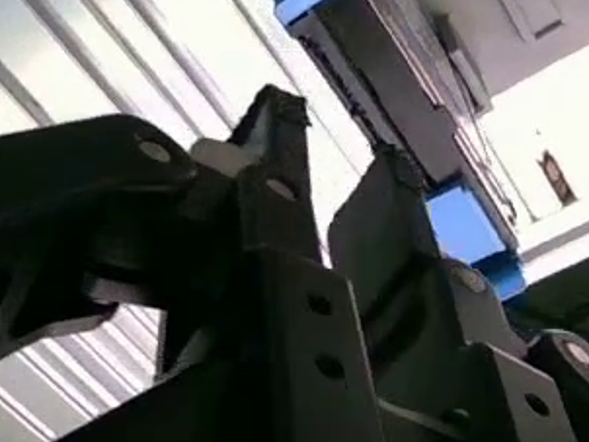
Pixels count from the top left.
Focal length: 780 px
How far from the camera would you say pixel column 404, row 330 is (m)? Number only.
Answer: 0.117
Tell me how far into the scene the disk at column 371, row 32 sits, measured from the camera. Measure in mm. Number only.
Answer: 195
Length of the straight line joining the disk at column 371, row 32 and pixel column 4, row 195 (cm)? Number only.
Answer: 12.9
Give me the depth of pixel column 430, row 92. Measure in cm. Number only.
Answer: 20.6
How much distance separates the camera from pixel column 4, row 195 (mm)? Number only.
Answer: 86
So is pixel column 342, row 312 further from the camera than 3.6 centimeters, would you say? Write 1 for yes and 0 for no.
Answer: 1
